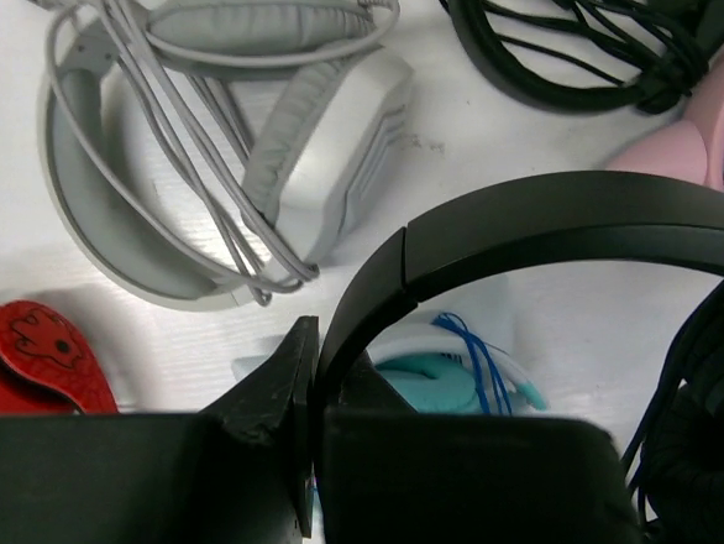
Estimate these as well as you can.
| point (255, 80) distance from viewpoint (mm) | 293 |
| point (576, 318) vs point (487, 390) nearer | point (487, 390) |
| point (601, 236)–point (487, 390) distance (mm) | 221 |
